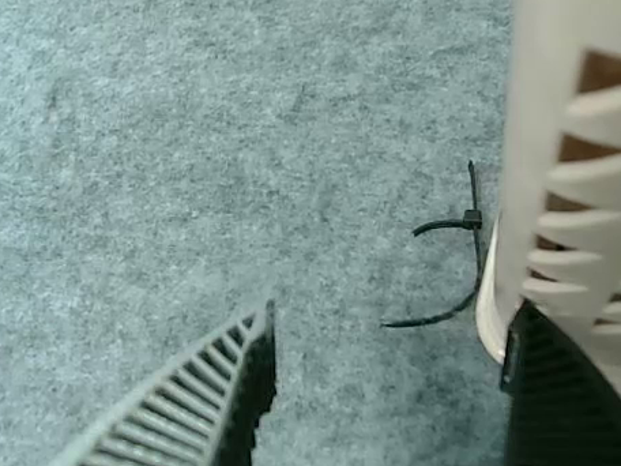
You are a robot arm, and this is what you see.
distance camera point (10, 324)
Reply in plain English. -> 22 centimetres, roughly.
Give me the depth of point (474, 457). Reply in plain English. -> I'd estimate 17 centimetres.
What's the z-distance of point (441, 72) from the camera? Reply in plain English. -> Somewhere near 23 centimetres.
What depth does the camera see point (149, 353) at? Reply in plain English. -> Somewhere near 20 centimetres.
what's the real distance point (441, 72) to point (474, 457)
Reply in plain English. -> Best guess: 13 centimetres.
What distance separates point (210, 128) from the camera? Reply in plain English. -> Maybe 24 centimetres.
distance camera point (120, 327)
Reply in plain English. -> Maybe 21 centimetres.
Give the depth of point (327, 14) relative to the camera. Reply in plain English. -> About 25 centimetres from the camera.
